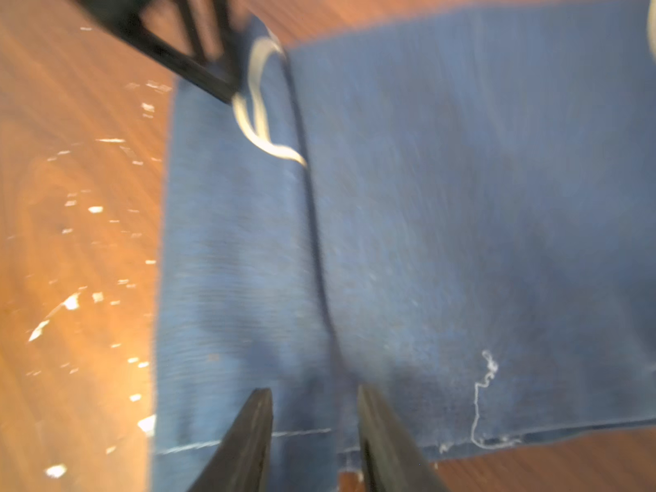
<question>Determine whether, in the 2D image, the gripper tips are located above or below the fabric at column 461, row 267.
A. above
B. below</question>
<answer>B</answer>
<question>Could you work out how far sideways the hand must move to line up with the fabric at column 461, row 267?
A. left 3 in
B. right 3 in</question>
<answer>B</answer>
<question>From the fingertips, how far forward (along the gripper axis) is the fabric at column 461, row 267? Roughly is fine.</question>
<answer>2 in</answer>
